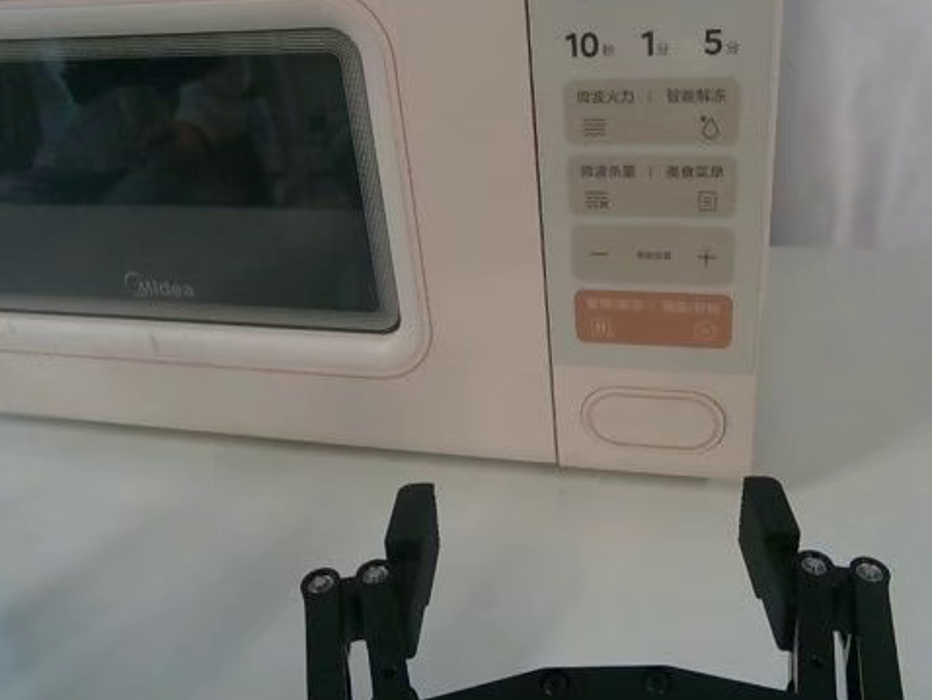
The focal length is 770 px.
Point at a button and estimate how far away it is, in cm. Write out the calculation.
Position in the image: (654, 416)
Opposite edges: (581, 415), (723, 423)
Apparent size = √((723 - 581)² + (423 - 415)²) = 142 px
Physical size ≈ 5.7 cm
Depth = focal length · physical size / apparent size = 770 · 5.7 / 142 = 30.9 cm
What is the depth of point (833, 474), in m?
0.33
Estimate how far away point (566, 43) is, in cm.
25.3
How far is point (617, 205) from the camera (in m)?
0.27
